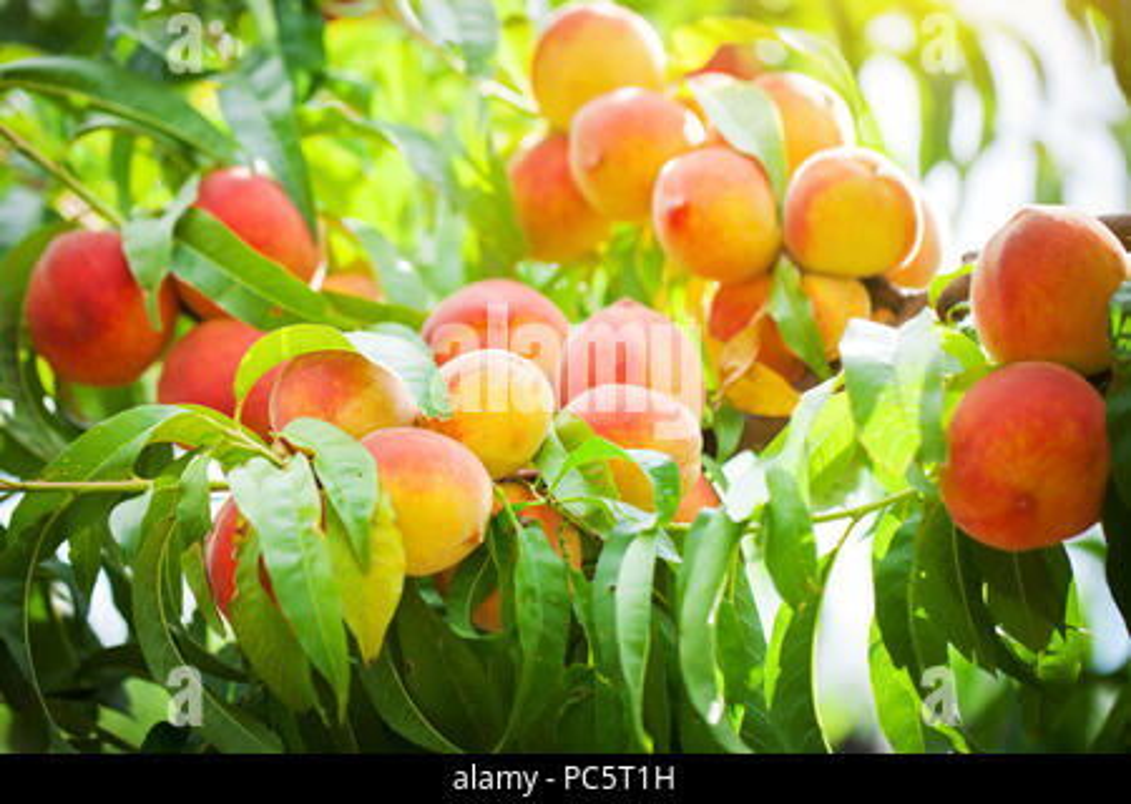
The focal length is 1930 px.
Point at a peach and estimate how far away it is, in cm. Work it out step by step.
Position in the image: (1026, 458)
Edges: (999, 548), (1056, 365)
Span in pixels = √((1056 - 999)² + (548 - 365)²) = 192 px
Physical span ≈ 7.3 cm
Depth = focal length × physical span / span in pixels = 1930 × 7.3 / 192 = 73.4 cm
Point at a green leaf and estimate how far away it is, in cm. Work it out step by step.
Position in the image: (167, 646)
Edges: (149, 521), (234, 752)
Span in pixels = √((234 - 149)² + (752 - 521)²) = 246 px
Physical span ≈ 10.1 cm
Depth = focal length × physical span / span in pixels = 1930 × 10.1 / 246 = 79.2 cm
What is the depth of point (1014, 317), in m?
0.759
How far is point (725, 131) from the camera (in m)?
0.966
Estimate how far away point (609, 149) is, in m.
1.041
